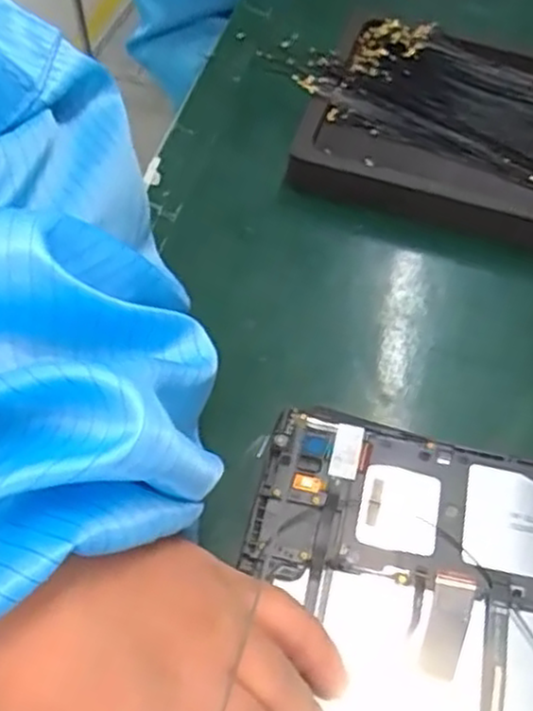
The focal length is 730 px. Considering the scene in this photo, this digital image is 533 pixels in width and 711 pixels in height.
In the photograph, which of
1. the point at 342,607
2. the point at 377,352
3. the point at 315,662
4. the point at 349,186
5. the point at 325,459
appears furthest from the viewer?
the point at 349,186

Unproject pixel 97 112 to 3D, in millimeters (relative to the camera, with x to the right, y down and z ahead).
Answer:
(-60, -87, 280)

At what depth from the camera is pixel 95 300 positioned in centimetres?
20.8

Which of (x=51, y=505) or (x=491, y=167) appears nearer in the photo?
(x=51, y=505)

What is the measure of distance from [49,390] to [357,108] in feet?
0.969

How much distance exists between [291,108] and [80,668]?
0.331 metres

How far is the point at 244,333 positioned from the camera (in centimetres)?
34.5

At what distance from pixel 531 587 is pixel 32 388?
0.177 metres

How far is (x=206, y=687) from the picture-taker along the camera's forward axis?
17.9cm

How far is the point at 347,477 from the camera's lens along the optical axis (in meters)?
0.269

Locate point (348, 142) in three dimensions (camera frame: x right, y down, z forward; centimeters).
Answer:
(4.5, -11.4, 40.3)

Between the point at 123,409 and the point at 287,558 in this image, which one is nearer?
the point at 123,409

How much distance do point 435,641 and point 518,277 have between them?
20.2 cm

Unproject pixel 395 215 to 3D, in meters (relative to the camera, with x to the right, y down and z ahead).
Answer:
(0.068, -0.073, 0.385)

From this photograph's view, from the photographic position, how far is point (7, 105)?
0.242 meters

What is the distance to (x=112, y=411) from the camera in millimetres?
177

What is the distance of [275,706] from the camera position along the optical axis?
189mm

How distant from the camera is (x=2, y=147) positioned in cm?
23.7

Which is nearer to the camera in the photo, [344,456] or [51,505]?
[51,505]

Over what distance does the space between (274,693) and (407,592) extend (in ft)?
0.233

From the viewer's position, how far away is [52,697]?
168 millimetres

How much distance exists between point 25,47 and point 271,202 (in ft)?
0.536

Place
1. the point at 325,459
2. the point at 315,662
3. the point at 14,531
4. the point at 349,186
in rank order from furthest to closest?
the point at 349,186 > the point at 325,459 > the point at 315,662 > the point at 14,531
